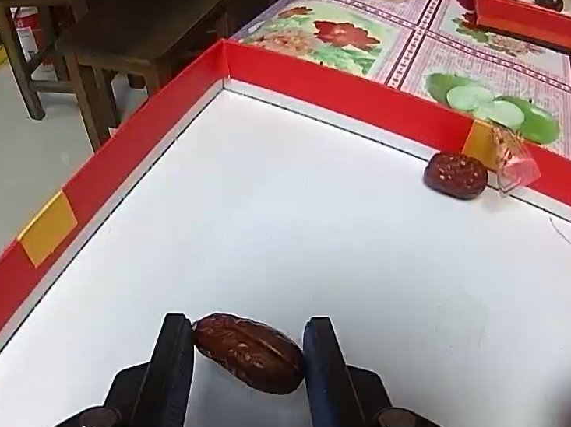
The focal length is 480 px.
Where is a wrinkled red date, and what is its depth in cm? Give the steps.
Position in the image: (251, 351)
Opposite edges: (233, 375), (264, 325)
Size in the image = sqrt((264 - 233)**2 + (375 - 325)**2) = 59 px
Physical size ~ 1.4 cm
Depth = focal length * physical size / size in the image = 480 * 1.4 / 59 = 11.4 cm
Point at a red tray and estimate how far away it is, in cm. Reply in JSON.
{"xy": [532, 24], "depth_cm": 29.2}
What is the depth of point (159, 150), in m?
0.208
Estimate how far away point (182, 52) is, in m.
0.949
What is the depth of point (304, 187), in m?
0.201
